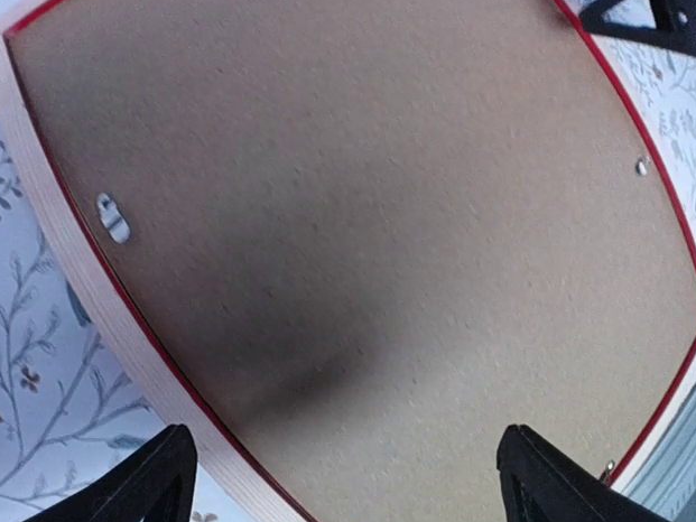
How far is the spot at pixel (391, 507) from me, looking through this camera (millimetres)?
147
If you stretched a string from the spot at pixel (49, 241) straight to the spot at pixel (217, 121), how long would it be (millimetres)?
83
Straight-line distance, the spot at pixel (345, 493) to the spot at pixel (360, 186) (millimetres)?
129
